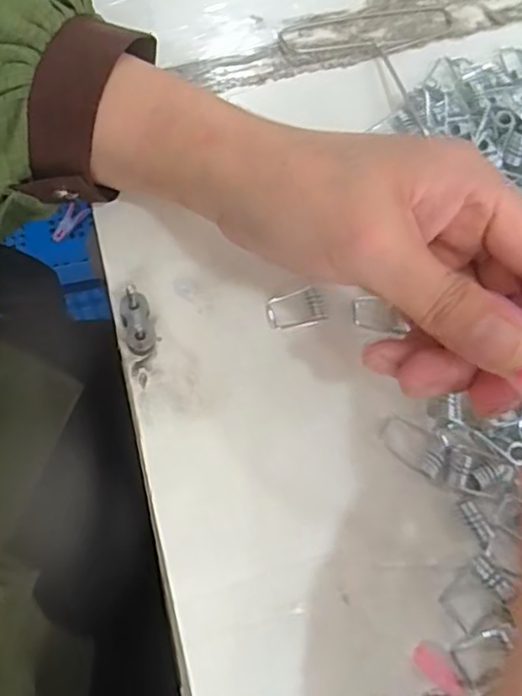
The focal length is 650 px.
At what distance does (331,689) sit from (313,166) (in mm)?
172

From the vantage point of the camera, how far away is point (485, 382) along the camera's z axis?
9.16 inches

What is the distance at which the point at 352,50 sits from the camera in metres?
0.320

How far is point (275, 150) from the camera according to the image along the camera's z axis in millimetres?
215

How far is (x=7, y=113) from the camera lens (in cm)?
23.7

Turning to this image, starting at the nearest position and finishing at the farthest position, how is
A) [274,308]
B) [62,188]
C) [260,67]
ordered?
[62,188] < [274,308] < [260,67]

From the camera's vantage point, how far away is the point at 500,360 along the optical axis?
211 millimetres

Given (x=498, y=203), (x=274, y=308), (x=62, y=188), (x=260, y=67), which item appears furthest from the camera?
(x=260, y=67)

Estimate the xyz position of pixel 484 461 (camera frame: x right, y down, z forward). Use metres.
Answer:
(0.078, 0.035, 0.278)

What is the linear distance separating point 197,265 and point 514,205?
12.4 centimetres

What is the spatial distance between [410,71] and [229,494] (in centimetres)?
21.4

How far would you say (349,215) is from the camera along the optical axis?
0.205 meters

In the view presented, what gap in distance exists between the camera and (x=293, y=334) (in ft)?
0.921

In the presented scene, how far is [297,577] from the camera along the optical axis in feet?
0.866

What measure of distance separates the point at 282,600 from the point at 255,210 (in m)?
0.136

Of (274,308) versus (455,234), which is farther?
(274,308)

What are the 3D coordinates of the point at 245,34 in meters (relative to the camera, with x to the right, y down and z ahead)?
(-0.006, -0.161, 0.315)

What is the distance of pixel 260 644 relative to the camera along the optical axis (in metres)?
0.258

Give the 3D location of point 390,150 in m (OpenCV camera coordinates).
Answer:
(0.042, -0.065, 0.214)

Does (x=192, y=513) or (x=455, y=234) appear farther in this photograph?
(x=192, y=513)

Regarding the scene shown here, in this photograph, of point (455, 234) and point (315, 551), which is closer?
point (455, 234)

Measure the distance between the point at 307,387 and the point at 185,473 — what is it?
2.29 inches
